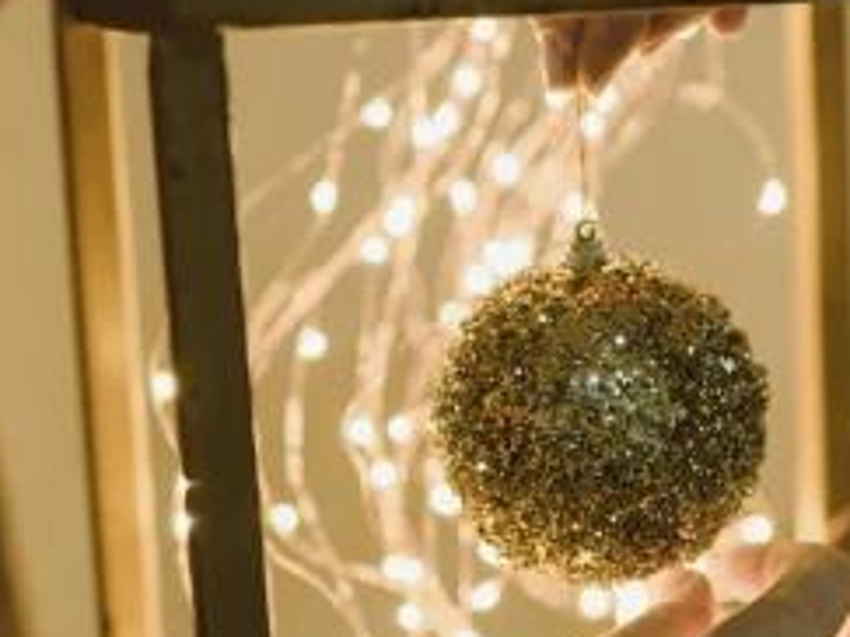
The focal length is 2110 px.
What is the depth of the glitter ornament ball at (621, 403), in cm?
61.3
